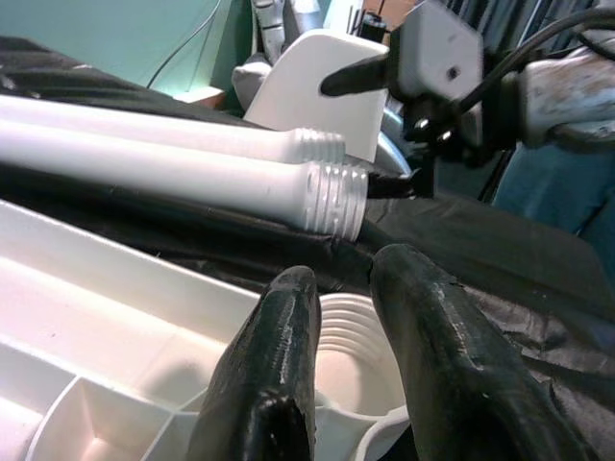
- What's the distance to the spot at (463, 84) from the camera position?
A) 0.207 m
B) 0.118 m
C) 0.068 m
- A
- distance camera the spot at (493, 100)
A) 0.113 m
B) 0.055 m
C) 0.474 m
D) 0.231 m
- D
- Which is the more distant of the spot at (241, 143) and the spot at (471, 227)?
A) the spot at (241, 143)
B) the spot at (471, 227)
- B
